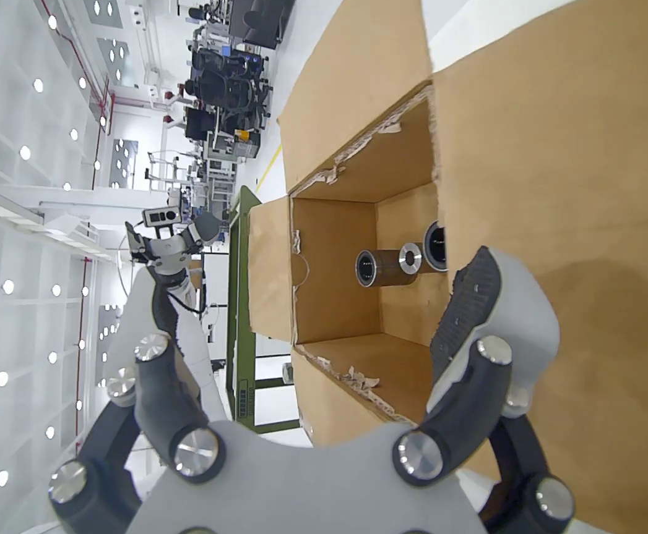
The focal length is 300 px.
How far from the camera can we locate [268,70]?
3999 millimetres

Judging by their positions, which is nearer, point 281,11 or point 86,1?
point 281,11

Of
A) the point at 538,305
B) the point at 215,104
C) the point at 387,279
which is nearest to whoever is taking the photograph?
the point at 538,305

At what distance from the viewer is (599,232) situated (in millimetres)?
101

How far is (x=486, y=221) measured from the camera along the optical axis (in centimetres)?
14.3

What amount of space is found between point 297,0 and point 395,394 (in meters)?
3.922

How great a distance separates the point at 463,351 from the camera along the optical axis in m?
0.077

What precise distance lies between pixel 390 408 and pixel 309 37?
329.0cm

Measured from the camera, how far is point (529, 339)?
76 millimetres

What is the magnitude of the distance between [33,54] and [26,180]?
2218 mm

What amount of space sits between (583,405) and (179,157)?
6.935 metres

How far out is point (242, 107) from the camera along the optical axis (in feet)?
13.232

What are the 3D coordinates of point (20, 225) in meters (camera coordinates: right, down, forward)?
(-5.243, -0.703, 4.664)

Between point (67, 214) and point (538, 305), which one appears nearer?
point (538, 305)

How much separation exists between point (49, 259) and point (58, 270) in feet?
1.157

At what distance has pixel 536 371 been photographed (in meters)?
0.078

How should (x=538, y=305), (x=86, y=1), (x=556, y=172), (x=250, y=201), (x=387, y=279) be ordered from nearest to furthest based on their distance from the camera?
(x=538, y=305) < (x=556, y=172) < (x=387, y=279) < (x=250, y=201) < (x=86, y=1)

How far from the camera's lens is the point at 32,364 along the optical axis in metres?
4.899

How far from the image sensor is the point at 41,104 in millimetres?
4774

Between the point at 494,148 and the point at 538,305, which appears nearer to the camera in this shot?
the point at 538,305

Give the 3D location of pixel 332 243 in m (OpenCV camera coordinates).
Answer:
(0.010, -0.037, 0.466)

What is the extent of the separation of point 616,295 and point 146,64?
7.577 meters

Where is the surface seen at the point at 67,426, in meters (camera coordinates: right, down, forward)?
(-5.064, 3.172, 5.542)
